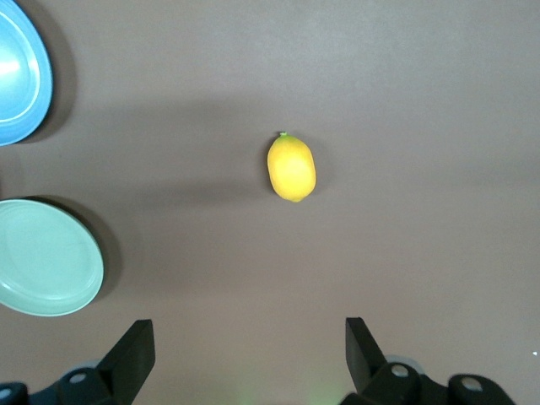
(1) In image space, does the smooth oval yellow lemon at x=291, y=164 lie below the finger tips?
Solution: No.
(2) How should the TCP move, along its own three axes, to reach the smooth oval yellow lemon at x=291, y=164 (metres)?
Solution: 0.037 metres to the right, 0.079 metres up and 0.247 metres forward.
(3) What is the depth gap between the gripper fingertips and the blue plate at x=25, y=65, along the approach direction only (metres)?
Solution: About 0.263 metres.
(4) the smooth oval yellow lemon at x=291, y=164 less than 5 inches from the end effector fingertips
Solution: No.
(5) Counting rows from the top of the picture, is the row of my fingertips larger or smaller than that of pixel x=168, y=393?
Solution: Smaller.
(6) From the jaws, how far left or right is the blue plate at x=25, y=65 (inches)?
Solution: 11.4 inches to the left.
